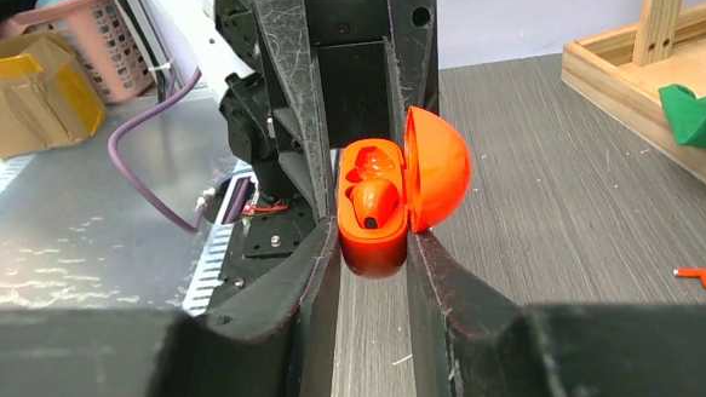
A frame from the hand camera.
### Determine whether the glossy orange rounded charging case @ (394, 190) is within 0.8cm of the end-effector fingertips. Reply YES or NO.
NO

